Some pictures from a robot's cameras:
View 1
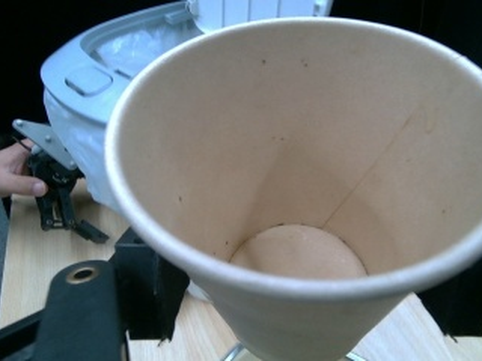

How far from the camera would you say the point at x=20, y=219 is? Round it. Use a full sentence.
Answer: Along the camera's viewing axis, the point at x=20, y=219 is 0.47 meters out.
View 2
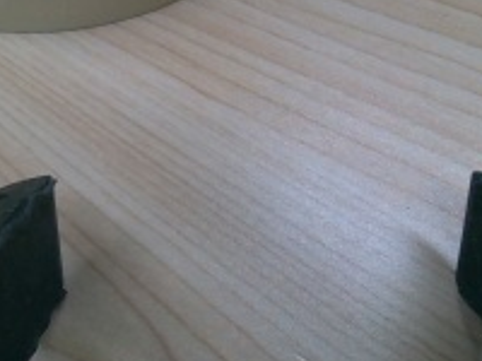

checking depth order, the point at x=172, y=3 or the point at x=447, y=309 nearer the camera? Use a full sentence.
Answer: Weighing the point at x=172, y=3 against the point at x=447, y=309 for camera distance, the nearer is the point at x=447, y=309.
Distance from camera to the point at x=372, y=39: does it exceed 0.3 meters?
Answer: No
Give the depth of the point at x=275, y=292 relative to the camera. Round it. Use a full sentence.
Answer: Relative to the camera, the point at x=275, y=292 sits at a depth of 0.10 meters.
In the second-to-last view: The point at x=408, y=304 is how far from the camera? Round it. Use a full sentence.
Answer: Seen from the camera, the point at x=408, y=304 lies at a depth of 0.34 meters.
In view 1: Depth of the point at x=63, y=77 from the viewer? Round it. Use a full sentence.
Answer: Looking through the camera, the point at x=63, y=77 is about 0.23 meters away.
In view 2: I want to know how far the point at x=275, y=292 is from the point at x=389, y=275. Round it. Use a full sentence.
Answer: A string stretched from the point at x=275, y=292 to the point at x=389, y=275 would measure 0.02 meters.
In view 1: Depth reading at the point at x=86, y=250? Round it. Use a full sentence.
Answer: The depth of the point at x=86, y=250 is 0.43 meters.
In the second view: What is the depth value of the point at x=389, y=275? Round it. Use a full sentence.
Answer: The camera sees the point at x=389, y=275 at a depth of 0.10 meters.
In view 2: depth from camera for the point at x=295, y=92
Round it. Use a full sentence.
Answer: The z-distance from the camera to the point at x=295, y=92 is 0.12 meters.
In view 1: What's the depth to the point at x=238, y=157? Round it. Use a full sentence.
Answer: Seen from the camera, the point at x=238, y=157 lies at a depth of 0.10 meters.
